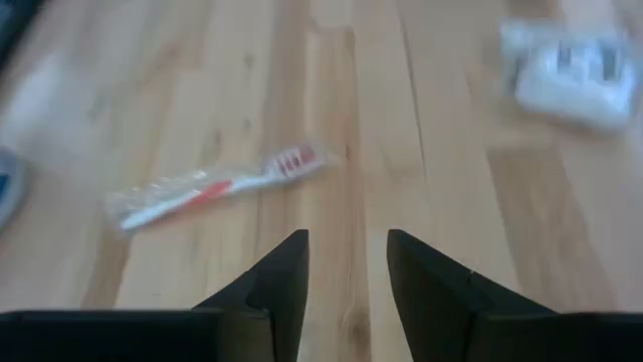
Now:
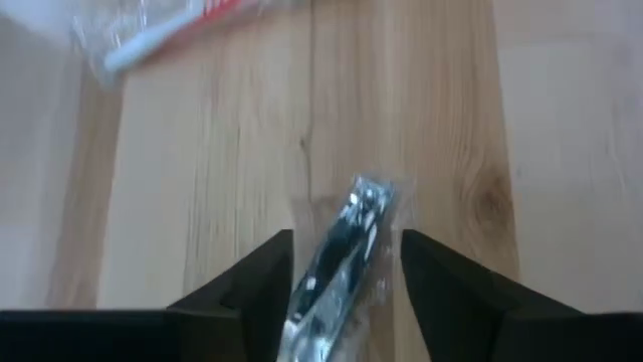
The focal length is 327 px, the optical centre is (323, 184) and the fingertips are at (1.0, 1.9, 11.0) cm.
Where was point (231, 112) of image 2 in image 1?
[202, 264]
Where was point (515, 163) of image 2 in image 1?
[372, 307]
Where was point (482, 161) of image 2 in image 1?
[354, 305]
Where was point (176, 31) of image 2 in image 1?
[173, 208]
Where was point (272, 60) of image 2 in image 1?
[232, 231]
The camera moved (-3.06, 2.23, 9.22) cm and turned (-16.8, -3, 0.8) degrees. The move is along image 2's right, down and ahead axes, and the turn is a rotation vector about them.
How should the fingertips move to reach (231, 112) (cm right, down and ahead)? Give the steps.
Match in image 1: (202, 264)
Lens distortion: small
With the camera's turn undone = (202, 264) rotated by (16.8, 3, -0.8) degrees = (225, 168)
Parallax in y = 168 - 112 = 56 px
Pixels from centre = 168 - 184 = -16 px
Depth = (focal length * move down - pixels from centre * move ahead) / parallax = (327 * 2.23 - (-16) * 9.22) / 56 = (729.21 - (-147.52)) / 56 = 876.73 / 56 = 15.7 cm
Right of the camera = (x - centre x) * depth / focal length = (231 - 323) * 15.7 / 327 = -4.4 cm
Down from the camera = (y - centre y) * depth / focal length = (112 - 184) * 15.7 / 327 = -3.5 cm
Offset = (right, down, depth) - fingertips = (-4.4, -3.5, 15.7) - (1.0, 1.9, 11.0) = (-5.4, -5.4, 4.7) cm
Would closing now pinch that exact spot? no
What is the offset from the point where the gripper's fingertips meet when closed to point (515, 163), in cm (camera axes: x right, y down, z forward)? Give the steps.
Match in image 1: (372, 307)
Lens distortion: small
With the camera's turn undone = (372, 307) rotated by (16.8, 3, -0.8) degrees = (387, 206)
Parallax in x = 387 - 515 = -128 px
Pixels from centre = 387 - 323 = 64 px
Depth = (focal length * move right - pixels from centre * move ahead) / parallax = (327 * (-3.06) - 64 * 9.22) / (-128) = (-1000.62 - 590.08) / (-128) = -1590.7 / (-128) = 12.4 cm
Right of the camera = (x - centre x) * depth / focal length = (515 - 323) * 12.4 / 327 = 7.3 cm
Down from the camera = (y - centre y) * depth / focal length = (163 - 184) * 12.4 / 327 = -0.8 cm
Offset = (right, down, depth) - fingertips = (7.3, -0.8, 12.4) - (1.0, 1.9, 11.0) = (6.3, -2.7, 1.4) cm
Would closing now pinch that exact spot? no
